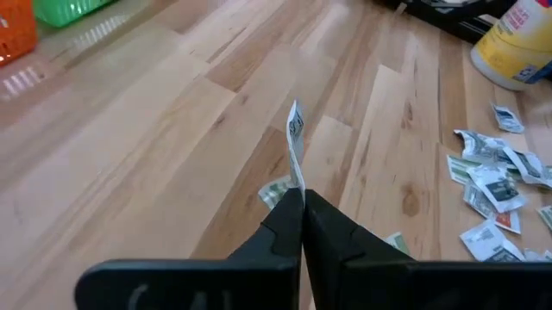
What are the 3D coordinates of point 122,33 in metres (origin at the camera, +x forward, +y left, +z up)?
(0.286, 0.160, 0.129)

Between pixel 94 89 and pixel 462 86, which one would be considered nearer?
pixel 94 89

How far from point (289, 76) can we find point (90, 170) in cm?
21.5

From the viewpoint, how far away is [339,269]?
0.06 metres

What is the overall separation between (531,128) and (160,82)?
485 mm

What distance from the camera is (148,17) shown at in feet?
1.02

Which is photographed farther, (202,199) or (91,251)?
(202,199)

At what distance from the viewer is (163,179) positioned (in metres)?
0.21

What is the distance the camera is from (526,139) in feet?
1.21

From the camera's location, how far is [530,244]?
26.7 centimetres

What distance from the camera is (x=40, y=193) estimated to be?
0.18 m

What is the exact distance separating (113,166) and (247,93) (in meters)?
0.14

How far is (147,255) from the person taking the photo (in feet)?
0.59

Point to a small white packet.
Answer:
(294, 155)

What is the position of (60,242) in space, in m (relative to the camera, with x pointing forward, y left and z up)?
(0.171, 0.135, -0.053)

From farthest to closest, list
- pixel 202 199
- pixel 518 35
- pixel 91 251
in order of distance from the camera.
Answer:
pixel 518 35, pixel 202 199, pixel 91 251

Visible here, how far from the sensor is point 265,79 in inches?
11.93

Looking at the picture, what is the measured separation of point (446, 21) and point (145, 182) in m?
0.55
